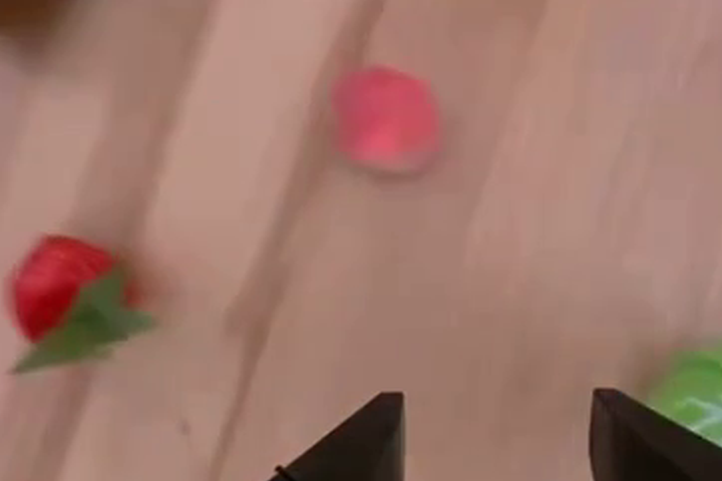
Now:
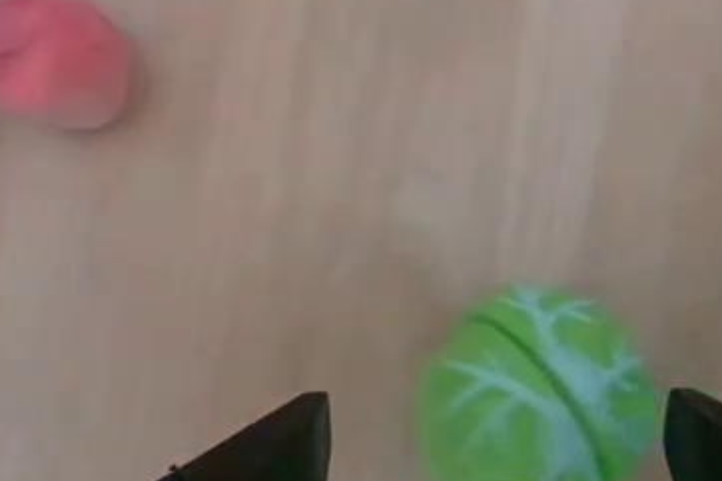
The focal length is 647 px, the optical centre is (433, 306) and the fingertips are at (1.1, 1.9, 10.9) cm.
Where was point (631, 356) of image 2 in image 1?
out of view
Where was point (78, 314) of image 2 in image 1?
[365, 318]
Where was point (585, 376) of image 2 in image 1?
out of view
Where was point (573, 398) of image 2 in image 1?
out of view
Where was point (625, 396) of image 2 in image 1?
out of view
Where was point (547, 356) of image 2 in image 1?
out of view
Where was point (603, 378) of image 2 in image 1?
out of view
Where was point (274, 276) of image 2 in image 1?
[522, 308]
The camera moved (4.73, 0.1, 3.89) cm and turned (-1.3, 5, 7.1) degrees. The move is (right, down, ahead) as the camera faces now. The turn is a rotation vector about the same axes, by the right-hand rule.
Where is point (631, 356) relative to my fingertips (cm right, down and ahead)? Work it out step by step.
In image 1: out of view, so can't triangulate
Depth by eye ≈ 13.0 cm
Right of the camera = (x - centre x) × depth / focal length = (631 - 433) × 13.0 / 647 = 4.0 cm
Down from the camera = (y - centre y) × depth / focal length = (356 - 306) × 13.0 / 647 = 1.0 cm
Offset = (right, down, depth) - fingertips = (4.0, 1.0, 13.0) - (1.1, 1.9, 10.9) = (2.9, -0.9, 2.1) cm
Is that point where the fingertips would close? no
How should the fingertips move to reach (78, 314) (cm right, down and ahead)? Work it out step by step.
In image 1: (365, 318)
Lens distortion: small
Corrected for the turn = (365, 318) rotated by (1.3, -5, -7.1) degrees = (309, 315)
Shift in x = 309 - 78 = 231 px
Pixels from centre = 309 - 433 = -124 px
Depth = (focal length × move right - pixels from centre × move ahead) / shift = (647 × 4.73 - (-124) × 3.89) / 231 = (3060.31 - (-482.36)) / 231 = 3542.67 / 231 = 15.3 cm
Right of the camera = (x - centre x) × depth / focal length = (78 - 433) × 15.3 / 647 = -8.4 cm
Down from the camera = (y - centre y) × depth / focal length = (314 - 306) × 15.3 / 647 = 0.2 cm
Offset = (right, down, depth) - fingertips = (-8.4, 0.2, 15.3) - (1.1, 1.9, 10.9) = (-9.5, -1.7, 4.4) cm
Is that point where the fingertips would close? no
